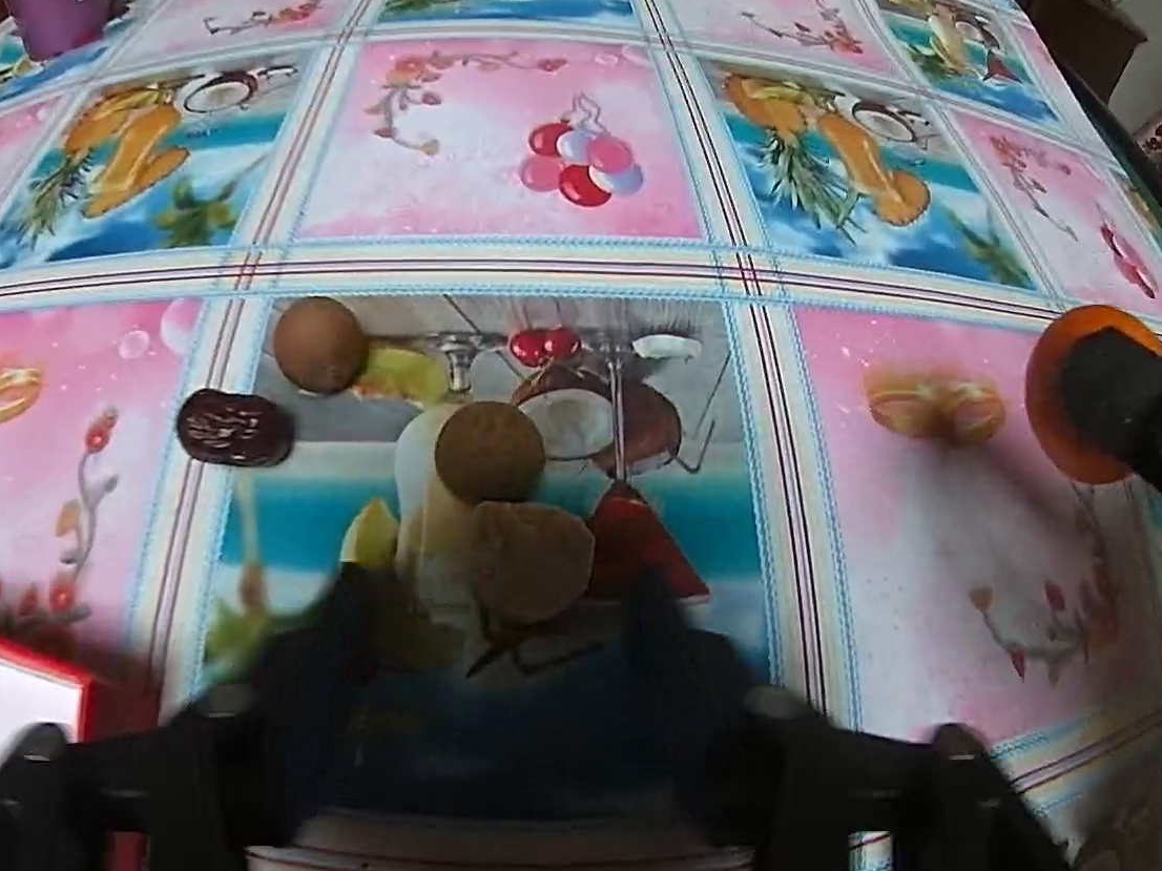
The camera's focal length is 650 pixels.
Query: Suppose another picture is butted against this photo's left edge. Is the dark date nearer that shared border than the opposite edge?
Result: yes
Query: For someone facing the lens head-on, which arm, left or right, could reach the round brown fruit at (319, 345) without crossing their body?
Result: right
